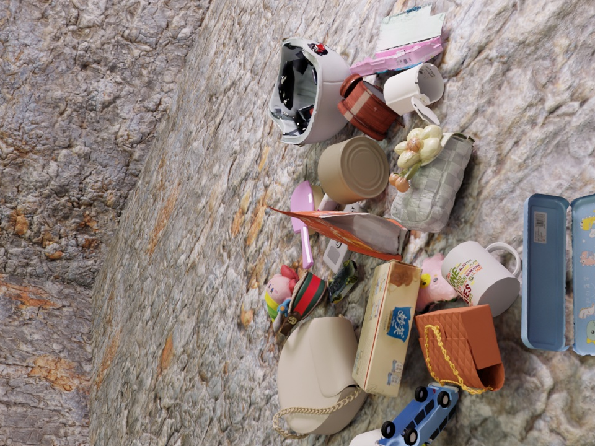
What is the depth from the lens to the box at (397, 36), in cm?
116.9
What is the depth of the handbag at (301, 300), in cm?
119.8
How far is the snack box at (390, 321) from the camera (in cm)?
94.9
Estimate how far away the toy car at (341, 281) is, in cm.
115.8
